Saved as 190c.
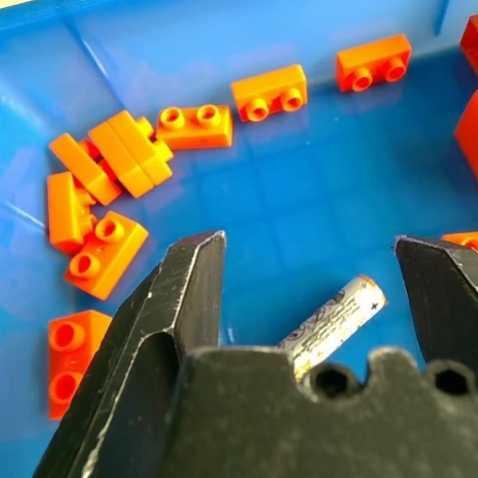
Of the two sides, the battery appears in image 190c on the right.
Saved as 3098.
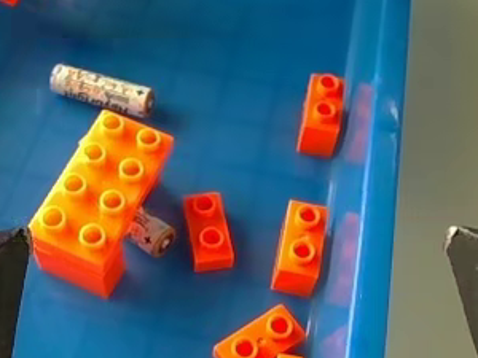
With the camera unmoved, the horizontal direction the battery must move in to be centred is right.
